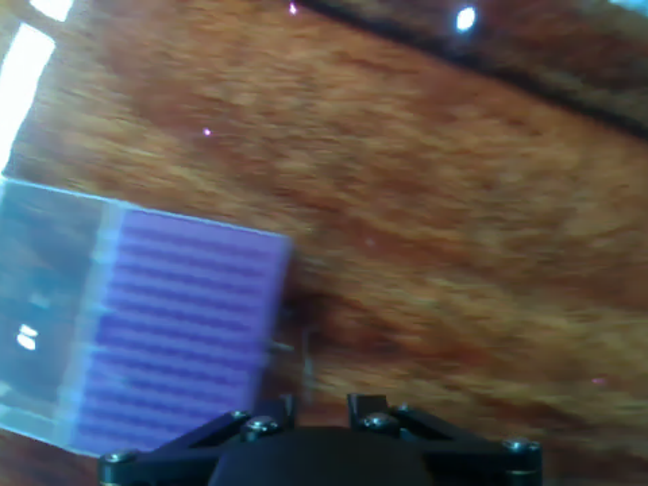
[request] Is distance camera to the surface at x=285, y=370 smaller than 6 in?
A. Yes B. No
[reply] B.
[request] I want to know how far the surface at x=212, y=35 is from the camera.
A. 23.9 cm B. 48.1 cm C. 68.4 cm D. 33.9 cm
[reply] D.
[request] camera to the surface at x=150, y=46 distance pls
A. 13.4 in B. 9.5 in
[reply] A.
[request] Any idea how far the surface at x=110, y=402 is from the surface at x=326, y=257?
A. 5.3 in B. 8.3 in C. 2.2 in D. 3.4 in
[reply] A.
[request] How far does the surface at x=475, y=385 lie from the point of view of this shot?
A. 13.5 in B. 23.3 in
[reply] A.
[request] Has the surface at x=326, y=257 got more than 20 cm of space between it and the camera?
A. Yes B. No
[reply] A.
